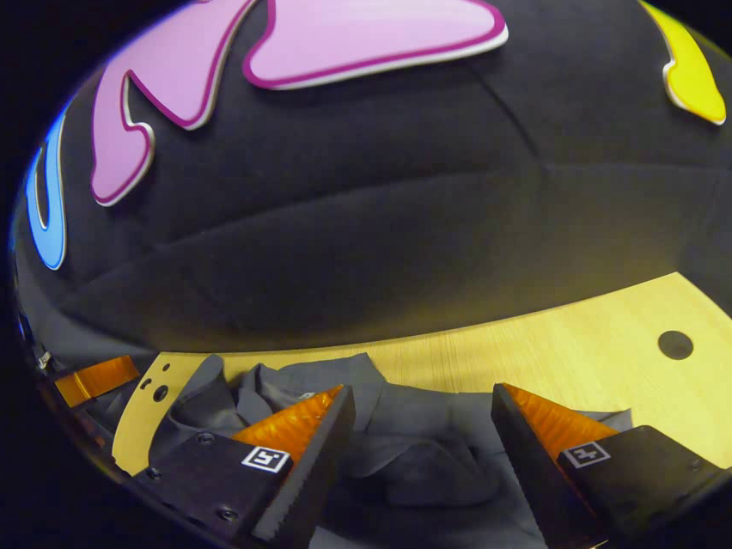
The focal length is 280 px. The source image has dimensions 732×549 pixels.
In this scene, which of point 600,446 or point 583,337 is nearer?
point 600,446

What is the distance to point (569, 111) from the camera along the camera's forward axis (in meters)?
0.115

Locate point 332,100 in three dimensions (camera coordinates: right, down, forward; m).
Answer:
(-0.025, -0.114, 0.132)

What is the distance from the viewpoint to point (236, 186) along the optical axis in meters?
0.177

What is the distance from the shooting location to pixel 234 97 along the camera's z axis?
0.410ft

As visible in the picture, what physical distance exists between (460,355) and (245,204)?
29.2cm

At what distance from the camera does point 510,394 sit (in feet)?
0.377

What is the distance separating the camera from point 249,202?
0.619ft

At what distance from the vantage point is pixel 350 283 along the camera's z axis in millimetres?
263

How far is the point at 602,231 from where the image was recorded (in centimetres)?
19.4

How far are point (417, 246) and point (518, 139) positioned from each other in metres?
0.124

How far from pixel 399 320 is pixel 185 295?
0.887 ft

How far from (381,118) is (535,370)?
31.0 cm

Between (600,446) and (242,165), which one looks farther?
(242,165)

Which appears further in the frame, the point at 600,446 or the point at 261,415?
the point at 261,415

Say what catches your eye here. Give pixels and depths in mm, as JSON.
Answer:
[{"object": "light wooden counter", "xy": [572, 352], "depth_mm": 242}]

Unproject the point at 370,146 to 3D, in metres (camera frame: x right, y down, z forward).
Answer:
(0.000, -0.090, 0.156)

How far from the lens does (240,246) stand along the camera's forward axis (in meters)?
0.223
